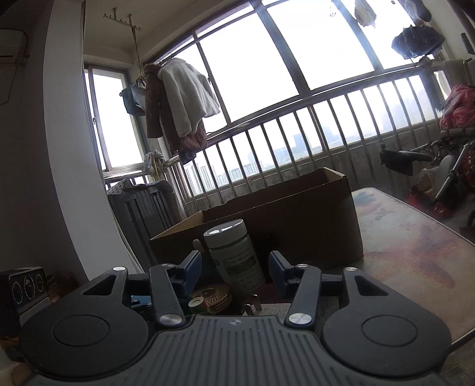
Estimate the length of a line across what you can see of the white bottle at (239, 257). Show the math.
Physical span: about 5.1 cm
Endpoints: (216, 266), (255, 251)
Span in the image = sqrt((255 - 216)^2 + (266 - 251)^2) = 42 px
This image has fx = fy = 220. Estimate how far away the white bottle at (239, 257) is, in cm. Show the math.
Depth = focal length * physical span / span in the image = 220 * 5.1 / 42 = 26.7 cm
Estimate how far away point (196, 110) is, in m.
1.46
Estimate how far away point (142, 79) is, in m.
1.68
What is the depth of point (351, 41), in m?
1.44
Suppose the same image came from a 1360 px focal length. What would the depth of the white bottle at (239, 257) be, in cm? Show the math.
Depth = focal length * physical span / span in the image = 1360 * 5.1 / 42 = 165.1 cm
